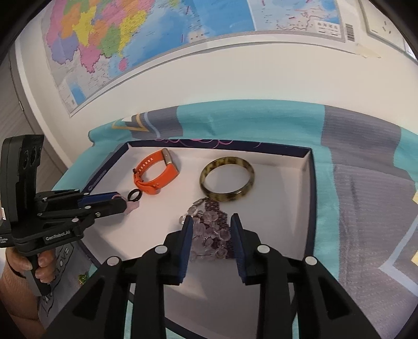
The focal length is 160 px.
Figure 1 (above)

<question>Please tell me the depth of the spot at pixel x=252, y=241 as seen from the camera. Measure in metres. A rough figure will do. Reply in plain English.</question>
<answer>It's roughly 0.09 m from the lens.</answer>
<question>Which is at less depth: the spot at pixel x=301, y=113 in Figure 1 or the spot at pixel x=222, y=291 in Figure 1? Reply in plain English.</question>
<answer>That would be the spot at pixel x=222, y=291 in Figure 1.</answer>
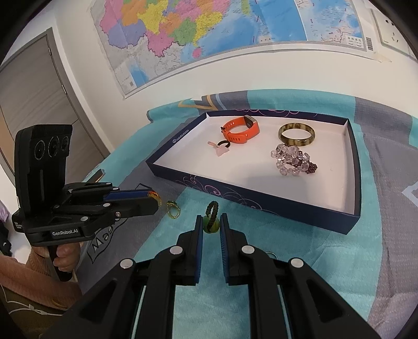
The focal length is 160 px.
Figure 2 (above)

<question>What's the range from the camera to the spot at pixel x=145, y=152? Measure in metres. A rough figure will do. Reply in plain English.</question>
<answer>About 0.37 m from the camera.</answer>
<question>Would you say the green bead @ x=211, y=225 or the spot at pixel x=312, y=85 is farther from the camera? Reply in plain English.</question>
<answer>The spot at pixel x=312, y=85 is deeper.</answer>
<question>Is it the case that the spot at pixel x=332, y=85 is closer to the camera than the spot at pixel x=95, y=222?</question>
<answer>no</answer>
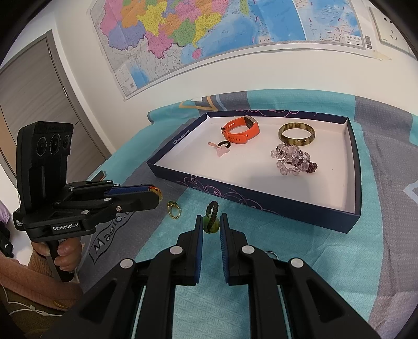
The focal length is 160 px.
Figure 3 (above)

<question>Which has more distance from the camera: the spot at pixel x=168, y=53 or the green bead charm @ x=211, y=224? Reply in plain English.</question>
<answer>I think the spot at pixel x=168, y=53.</answer>
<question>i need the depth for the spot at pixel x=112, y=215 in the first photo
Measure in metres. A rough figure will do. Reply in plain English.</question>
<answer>I'd say 0.19 m.</answer>
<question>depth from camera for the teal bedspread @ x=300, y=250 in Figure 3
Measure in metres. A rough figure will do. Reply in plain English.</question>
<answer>The teal bedspread @ x=300, y=250 in Figure 3 sits about 0.11 m away.</answer>
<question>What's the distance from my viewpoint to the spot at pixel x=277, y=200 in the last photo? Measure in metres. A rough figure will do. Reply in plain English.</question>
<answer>The camera is 0.13 m from the spot at pixel x=277, y=200 in the last photo.</answer>
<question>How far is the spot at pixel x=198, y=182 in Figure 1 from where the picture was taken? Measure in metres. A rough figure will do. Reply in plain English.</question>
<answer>I'd estimate 0.19 m.</answer>
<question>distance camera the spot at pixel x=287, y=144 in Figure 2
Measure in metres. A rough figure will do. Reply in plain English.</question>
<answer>Around 0.21 m.</answer>
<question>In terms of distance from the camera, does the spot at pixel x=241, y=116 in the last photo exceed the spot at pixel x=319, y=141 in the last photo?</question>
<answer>yes</answer>
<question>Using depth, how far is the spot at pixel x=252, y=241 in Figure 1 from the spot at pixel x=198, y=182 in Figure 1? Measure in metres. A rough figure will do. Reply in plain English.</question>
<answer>0.11 m</answer>
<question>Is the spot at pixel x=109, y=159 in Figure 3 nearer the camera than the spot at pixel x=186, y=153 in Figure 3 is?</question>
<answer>no</answer>
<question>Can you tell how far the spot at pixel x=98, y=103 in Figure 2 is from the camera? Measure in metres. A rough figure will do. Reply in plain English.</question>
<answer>Approximately 0.85 m.</answer>
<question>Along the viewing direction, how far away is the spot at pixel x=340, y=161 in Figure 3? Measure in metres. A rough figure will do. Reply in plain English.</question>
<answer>0.16 m from the camera.</answer>
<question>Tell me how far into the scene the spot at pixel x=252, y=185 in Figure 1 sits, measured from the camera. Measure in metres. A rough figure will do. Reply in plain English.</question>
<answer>Maybe 0.17 m.</answer>
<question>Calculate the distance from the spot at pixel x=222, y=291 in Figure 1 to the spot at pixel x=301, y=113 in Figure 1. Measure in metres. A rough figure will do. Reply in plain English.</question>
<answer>Somewhere around 0.24 m.</answer>
